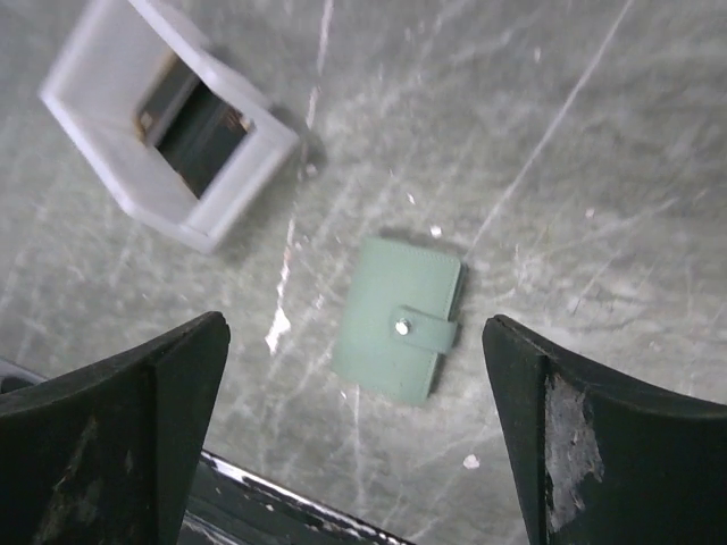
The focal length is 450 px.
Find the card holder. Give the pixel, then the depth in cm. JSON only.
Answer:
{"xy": [401, 318], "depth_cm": 30.2}

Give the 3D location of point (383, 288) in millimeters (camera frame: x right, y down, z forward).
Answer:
(8, 14, 311)

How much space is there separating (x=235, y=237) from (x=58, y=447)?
320 millimetres

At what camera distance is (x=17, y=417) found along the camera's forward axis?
6.7cm

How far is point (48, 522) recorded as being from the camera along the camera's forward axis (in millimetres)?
70

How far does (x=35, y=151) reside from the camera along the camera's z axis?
0.48 metres

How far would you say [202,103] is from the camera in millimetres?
373

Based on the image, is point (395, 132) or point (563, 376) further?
point (395, 132)

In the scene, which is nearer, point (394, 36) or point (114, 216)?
point (394, 36)

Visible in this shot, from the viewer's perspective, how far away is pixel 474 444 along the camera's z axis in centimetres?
30.1

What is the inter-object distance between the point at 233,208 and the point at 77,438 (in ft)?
0.92

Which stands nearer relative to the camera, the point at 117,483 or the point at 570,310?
the point at 117,483

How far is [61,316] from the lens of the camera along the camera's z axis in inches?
18.48

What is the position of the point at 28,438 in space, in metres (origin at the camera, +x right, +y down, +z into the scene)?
(-0.050, 0.025, 0.064)

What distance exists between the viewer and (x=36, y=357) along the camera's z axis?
1.596ft

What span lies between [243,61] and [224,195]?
12.8 cm

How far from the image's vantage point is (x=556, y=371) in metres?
0.09

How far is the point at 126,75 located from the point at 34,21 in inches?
8.46

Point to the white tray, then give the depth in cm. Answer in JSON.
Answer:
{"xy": [244, 170], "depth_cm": 32.7}
